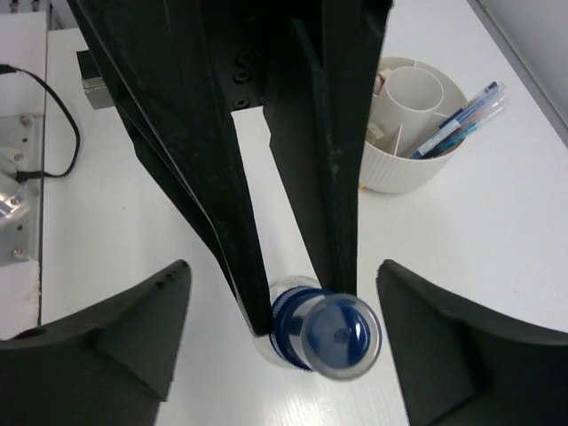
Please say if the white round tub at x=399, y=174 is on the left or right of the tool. Right
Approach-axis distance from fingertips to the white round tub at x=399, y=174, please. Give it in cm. Roughly 20.2 centimeters
